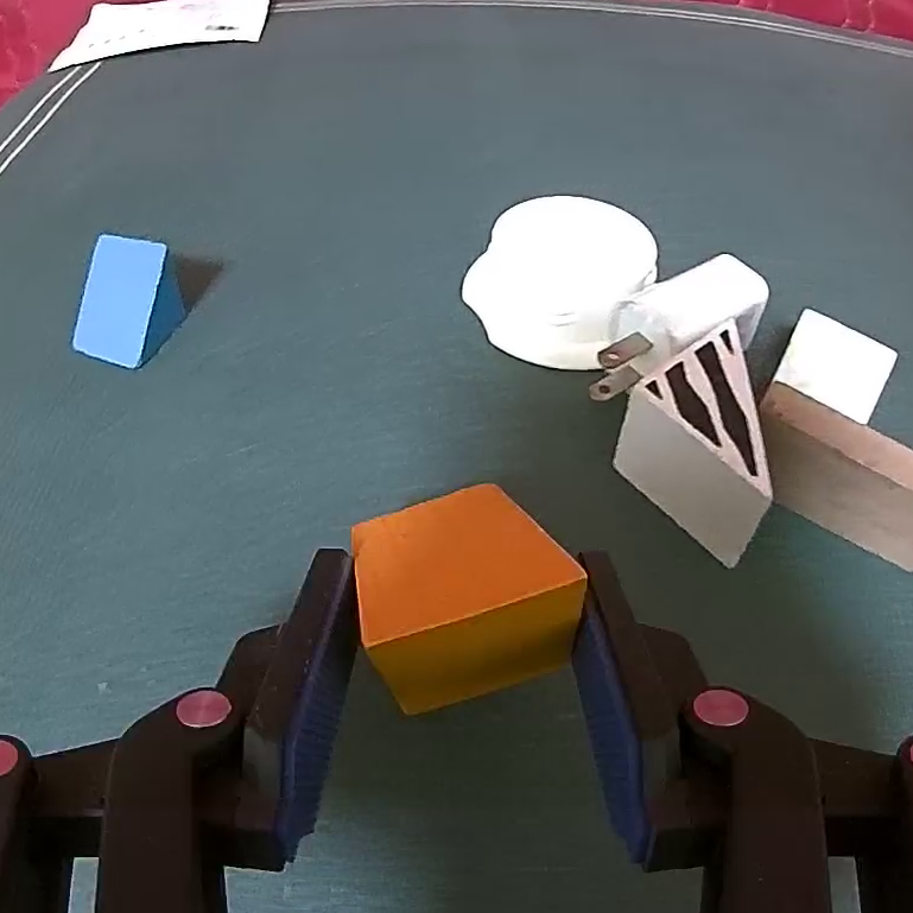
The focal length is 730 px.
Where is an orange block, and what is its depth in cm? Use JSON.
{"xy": [467, 596], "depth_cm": 10.0}
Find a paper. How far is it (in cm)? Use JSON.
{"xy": [236, 12], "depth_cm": 42.9}
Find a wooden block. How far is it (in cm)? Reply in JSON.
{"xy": [850, 479], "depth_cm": 15.4}
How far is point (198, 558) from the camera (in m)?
0.161
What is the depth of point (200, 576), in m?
0.158
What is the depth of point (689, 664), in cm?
8.5
